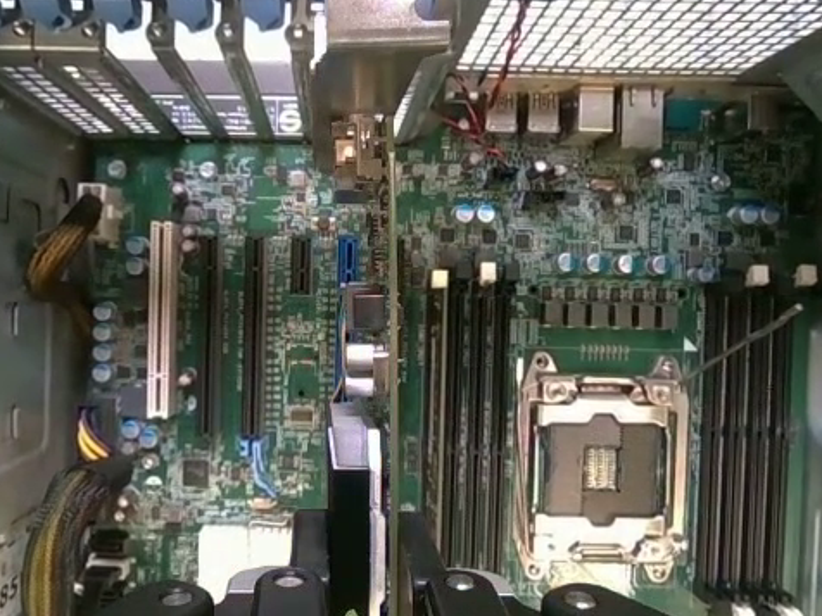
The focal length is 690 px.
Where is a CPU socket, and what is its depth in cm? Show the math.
Position in the image: (600, 497)
Edge pixels: (600, 569), (603, 374)
Span in the image = √((603 - 600)² + (569 - 374)²) = 195 px
Actual span ≈ 8.8 cm
Depth = focal length × actual span / span in the image = 690 × 8.8 / 195 = 31.1 cm
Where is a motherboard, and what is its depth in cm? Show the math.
Position in the image: (577, 280)
Edge pixels: (92, 355), (799, 383)
Span in the image = √((799 - 92)² + (383 - 355)²) = 708 px
Actual span ≈ 31.5 cm
Depth = focal length × actual span / span in the image = 690 × 31.5 / 708 = 30.7 cm
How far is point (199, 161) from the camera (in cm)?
30.5
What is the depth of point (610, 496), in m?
0.303
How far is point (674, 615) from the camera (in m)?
0.305
